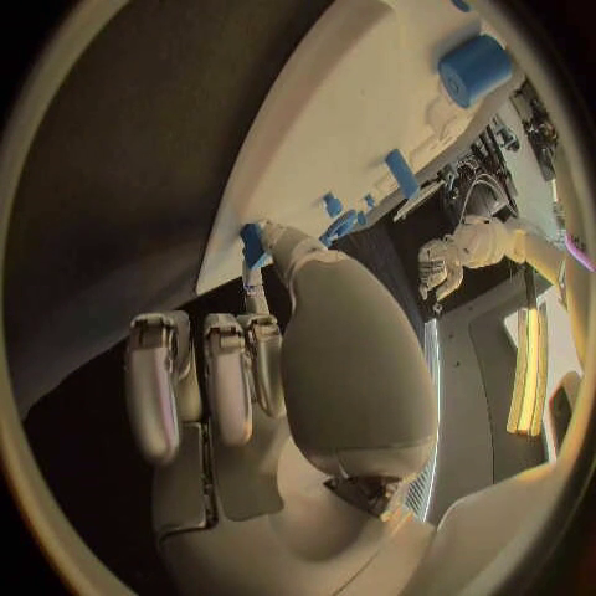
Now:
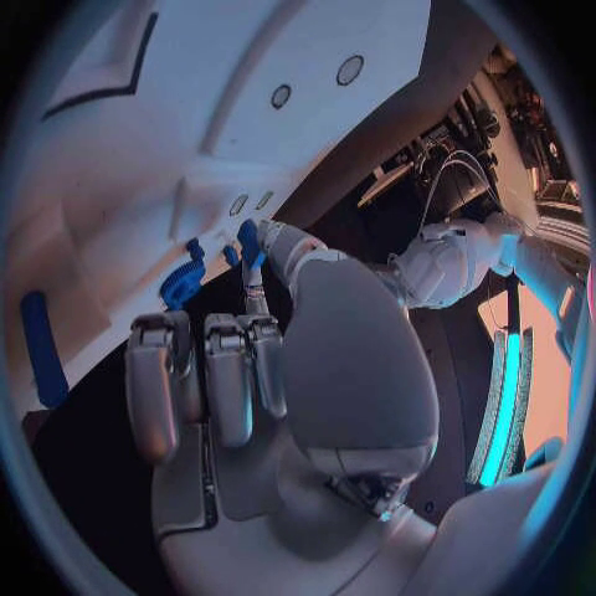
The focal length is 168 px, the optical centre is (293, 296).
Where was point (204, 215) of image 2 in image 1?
[390, 181]
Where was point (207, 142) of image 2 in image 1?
[414, 152]
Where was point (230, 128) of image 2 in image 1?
[421, 152]
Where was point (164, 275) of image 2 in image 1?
[348, 209]
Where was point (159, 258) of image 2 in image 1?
[363, 194]
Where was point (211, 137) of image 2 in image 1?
[416, 152]
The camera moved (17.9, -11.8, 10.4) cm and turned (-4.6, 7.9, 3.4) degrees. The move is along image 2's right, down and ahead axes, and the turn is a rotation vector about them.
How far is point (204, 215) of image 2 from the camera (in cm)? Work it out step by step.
In image 1: (390, 181)
Lens distortion: too large to triangulate
Depth ≈ 11.1 cm
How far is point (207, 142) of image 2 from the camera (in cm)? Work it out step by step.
In image 1: (414, 152)
Lens distortion: too large to triangulate
Depth ≈ 6.5 cm
